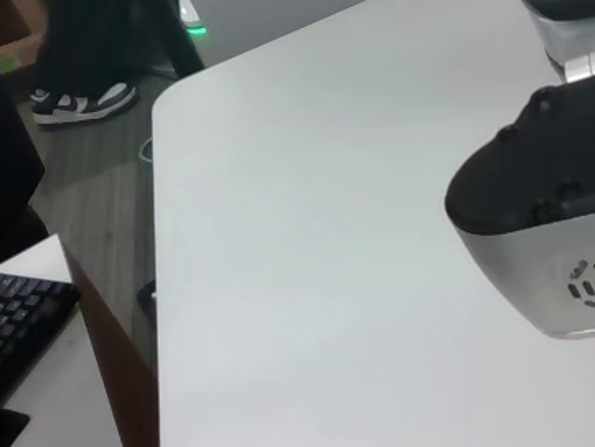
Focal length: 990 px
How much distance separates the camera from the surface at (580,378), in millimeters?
436
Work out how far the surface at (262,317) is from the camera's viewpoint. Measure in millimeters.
534
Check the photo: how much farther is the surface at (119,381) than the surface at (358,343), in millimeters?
434
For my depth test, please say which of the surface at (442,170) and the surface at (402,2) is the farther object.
surface at (402,2)
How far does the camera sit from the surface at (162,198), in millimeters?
647
